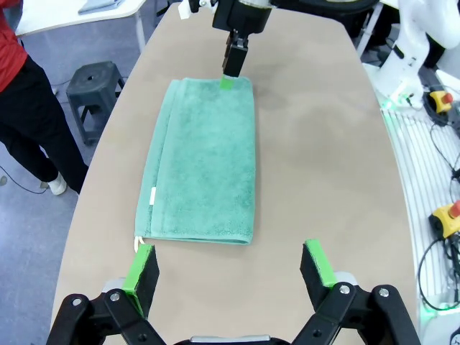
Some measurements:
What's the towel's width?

18.9 centimetres.

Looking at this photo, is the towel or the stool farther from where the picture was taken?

The stool.

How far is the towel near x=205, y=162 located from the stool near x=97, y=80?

112.0 centimetres.

